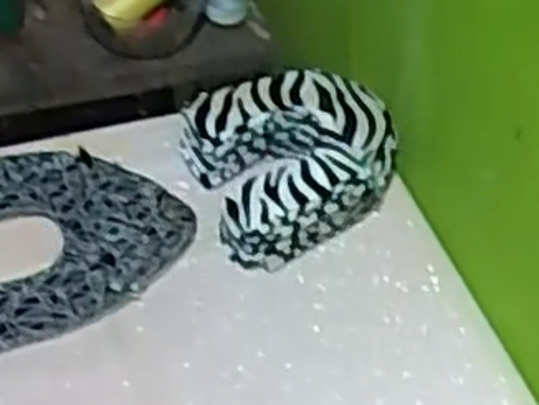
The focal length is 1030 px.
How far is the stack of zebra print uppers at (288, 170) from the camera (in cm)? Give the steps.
Opposite edges: (203, 188), (384, 104)
Actual size ~ 17.3 cm
Size in pixels = sqrt((384 - 203)**2 + (188 - 104)**2) = 200 px
Depth = focal length * actual size / size in pixels = 1030 * 17.3 / 200 = 89.1 cm
